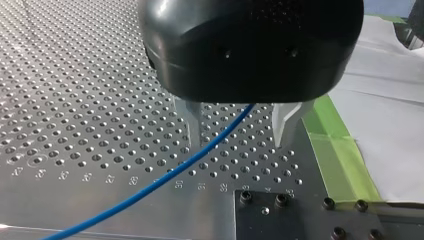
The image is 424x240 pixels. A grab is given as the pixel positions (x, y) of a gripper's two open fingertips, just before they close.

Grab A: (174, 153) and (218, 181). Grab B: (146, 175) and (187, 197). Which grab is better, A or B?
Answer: A

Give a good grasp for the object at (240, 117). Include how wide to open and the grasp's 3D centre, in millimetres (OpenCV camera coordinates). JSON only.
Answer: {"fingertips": [[193, 151], [218, 168]], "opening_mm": 32, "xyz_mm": [-9, 29, 287]}

